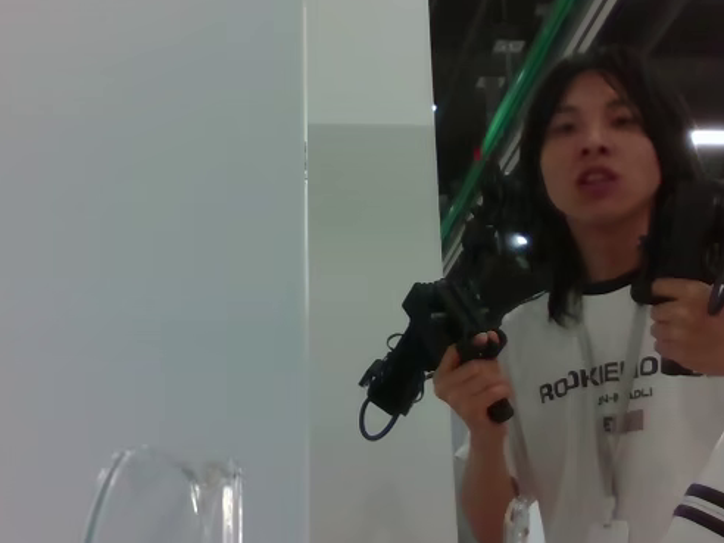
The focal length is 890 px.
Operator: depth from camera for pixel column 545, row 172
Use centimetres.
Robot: 110.4 centimetres
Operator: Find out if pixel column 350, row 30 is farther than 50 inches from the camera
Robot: Yep
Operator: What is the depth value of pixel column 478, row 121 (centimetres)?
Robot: 506.3 centimetres
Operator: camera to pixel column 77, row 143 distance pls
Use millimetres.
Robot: 861 millimetres
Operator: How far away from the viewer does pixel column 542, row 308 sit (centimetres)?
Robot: 111.1 centimetres
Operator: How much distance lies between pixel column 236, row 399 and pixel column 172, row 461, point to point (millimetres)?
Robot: 76 millimetres
